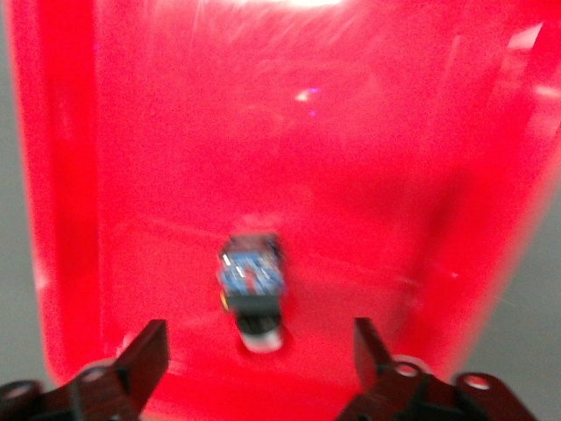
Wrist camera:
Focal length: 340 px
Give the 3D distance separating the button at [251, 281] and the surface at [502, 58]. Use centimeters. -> Around 17.4 cm.
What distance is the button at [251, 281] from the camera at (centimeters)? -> Around 19.7 cm.
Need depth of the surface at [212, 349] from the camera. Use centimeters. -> Around 25.3 cm.
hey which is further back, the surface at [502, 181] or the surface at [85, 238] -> The surface at [85, 238].
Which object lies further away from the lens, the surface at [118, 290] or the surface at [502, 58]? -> The surface at [118, 290].
